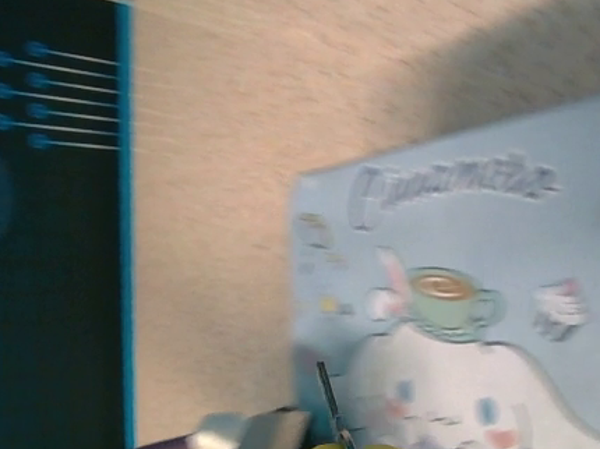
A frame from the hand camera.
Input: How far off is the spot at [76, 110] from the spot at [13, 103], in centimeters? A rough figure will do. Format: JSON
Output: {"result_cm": 7}
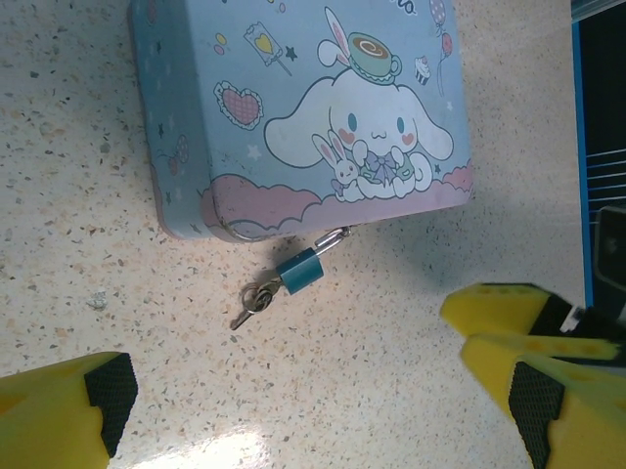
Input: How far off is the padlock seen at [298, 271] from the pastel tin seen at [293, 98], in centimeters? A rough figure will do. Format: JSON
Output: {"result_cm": 10}
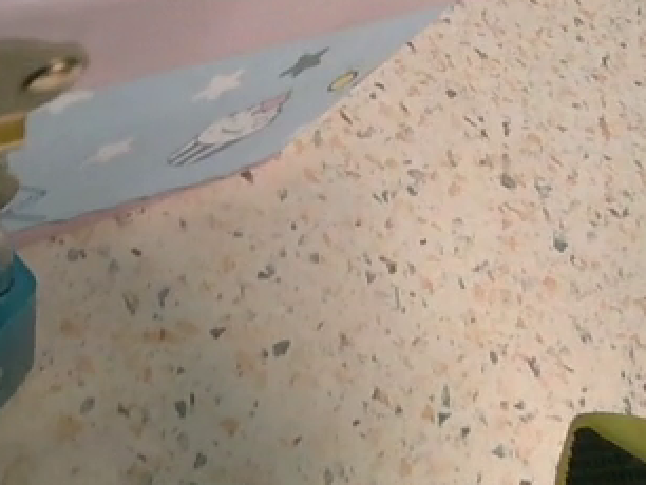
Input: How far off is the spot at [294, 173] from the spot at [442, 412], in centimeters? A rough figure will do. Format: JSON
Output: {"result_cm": 5}
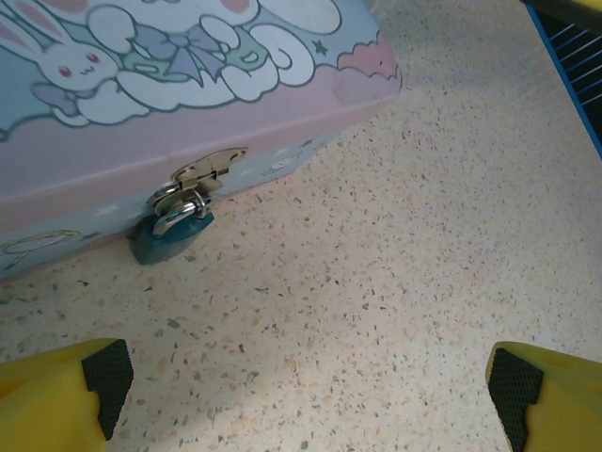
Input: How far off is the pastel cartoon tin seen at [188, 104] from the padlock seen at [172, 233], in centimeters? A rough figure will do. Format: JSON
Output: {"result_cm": 5}
